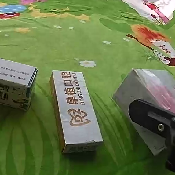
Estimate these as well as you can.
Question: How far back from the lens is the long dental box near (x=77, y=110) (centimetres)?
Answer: 15.0

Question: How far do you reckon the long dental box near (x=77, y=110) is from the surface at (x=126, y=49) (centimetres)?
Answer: 17.4

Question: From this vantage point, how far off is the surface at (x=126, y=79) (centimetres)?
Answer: 15.6

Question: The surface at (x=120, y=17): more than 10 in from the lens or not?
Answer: yes

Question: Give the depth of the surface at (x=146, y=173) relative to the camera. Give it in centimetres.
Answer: 14.6

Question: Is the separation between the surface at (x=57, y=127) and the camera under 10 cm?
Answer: no

